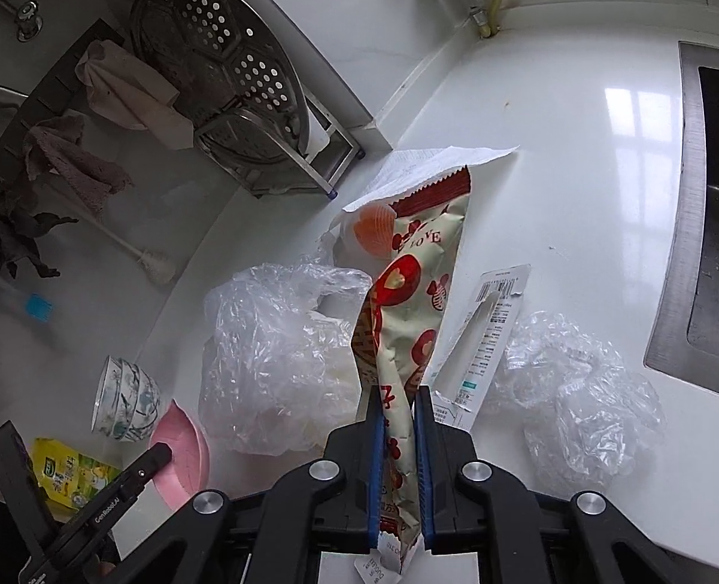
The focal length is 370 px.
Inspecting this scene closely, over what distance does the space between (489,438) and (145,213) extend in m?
0.549

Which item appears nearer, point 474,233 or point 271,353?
point 271,353

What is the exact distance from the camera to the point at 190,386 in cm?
45.6

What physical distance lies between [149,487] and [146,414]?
11.4cm

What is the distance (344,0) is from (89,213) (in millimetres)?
444

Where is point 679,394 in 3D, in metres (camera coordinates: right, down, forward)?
(0.182, 0.056, 0.146)

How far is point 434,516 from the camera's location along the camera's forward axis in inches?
2.49

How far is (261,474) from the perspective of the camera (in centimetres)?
30.3

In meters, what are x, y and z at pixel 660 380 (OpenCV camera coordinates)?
(0.175, 0.050, 0.158)

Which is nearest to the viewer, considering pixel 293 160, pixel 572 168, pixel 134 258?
pixel 572 168

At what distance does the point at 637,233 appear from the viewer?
207 millimetres

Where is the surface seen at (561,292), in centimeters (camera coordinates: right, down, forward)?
(13.7, -0.1, 22.6)

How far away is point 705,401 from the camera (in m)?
0.133

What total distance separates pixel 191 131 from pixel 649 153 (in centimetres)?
52.0

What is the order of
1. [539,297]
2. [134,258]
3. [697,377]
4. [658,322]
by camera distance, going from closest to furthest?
1. [697,377]
2. [658,322]
3. [539,297]
4. [134,258]

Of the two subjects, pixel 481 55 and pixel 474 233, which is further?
pixel 481 55

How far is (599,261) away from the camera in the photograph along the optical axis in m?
0.217

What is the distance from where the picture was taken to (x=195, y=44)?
1.026 ft

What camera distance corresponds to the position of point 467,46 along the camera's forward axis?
1.561ft

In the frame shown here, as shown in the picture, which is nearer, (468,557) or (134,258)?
(468,557)

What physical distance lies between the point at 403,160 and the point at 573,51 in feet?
0.928

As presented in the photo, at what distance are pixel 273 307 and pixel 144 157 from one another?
421 millimetres

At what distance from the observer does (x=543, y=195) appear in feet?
0.895
